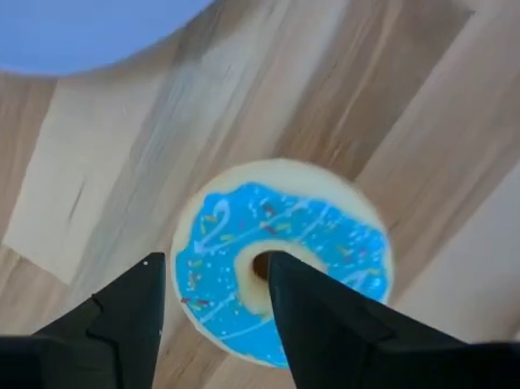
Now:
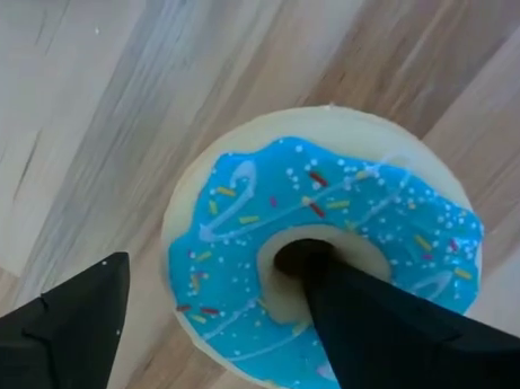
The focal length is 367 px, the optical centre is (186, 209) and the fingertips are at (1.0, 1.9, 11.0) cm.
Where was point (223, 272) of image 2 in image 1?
[211, 274]
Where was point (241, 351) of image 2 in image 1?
[227, 331]
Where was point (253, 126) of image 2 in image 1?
[229, 174]
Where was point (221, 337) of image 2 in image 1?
[212, 321]
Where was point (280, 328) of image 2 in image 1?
[256, 316]
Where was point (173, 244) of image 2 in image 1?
[177, 255]
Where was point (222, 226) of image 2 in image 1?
[210, 242]
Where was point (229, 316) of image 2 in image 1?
[216, 305]
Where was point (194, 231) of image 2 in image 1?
[191, 246]
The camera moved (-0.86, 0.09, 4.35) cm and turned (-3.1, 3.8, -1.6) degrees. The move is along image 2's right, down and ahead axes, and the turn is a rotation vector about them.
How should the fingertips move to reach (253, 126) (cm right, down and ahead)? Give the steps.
Same point in image 1: (229, 174)
Lens distortion: small
Corrected for the turn = (229, 174) rotated by (3.1, -3.8, 1.6) degrees = (206, 155)
Disparity in x = 206 − 253 = -47 px
Pixels from centre = 206 − 186 = 20 px
Depth = (focal length × move right − pixels from centre × move ahead) ÷ disparity = (367 × (-0.86) − 20 × 4.35) ÷ (-47) = (-315.62 − 87) ÷ (-47) = -402.62 ÷ (-47) = 8.6 cm
Right of the camera = (x − centre x) × depth ÷ focal length = (253 − 186) × 8.6 ÷ 367 = 1.6 cm
Down from the camera = (y − centre y) × depth ÷ focal length = (126 − 209) × 8.6 ÷ 367 = -1.9 cm
From the fingertips = (right, down, depth) − fingertips = (1.6, -1.9, 8.6) − (1.0, 1.9, 11.0) = (0.6, -3.8, -2.4) cm
Between the fingers? no
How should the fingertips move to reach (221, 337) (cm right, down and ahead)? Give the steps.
Same point in image 1: (212, 321)
Lens distortion: small
Corrected for the turn = (212, 321) rotated by (3.1, -3.8, 1.6) degrees = (185, 300)
Disparity in y = 300 − 337 = -37 px
Pixels from centre = 300 − 209 = 91 px
Depth = (focal length × move down − pixels from centre × move ahead) ÷ disparity = (367 × 0.09 − 91 × 4.35) ÷ (-37) = (33.03 − 395.85) ÷ (-37) = -362.82 ÷ (-37) = 9.8 cm
Right of the camera = (x − centre x) × depth ÷ focal length = (221 − 186) × 9.8 ÷ 367 = 0.9 cm
Down from the camera = (y − centre y) × depth ÷ focal length = (337 − 209) × 9.8 ÷ 367 = 3.4 cm
From the fingertips = (right, down, depth) − fingertips = (0.9, 3.4, 9.8) − (1.0, 1.9, 11.0) = (-0.1, 1.5, -1.2) cm
Between the fingers? maybe
